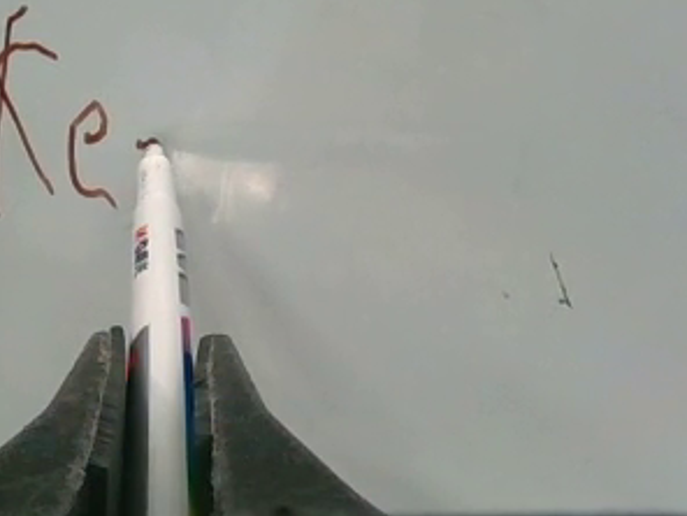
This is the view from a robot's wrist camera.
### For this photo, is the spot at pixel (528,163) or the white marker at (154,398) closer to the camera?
The white marker at (154,398)

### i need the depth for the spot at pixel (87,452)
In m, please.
0.094 m

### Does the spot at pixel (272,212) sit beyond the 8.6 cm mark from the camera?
Yes

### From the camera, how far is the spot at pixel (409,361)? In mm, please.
205 mm

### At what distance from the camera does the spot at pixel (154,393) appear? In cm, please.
12.4 cm

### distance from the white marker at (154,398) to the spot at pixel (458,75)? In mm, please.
89 mm

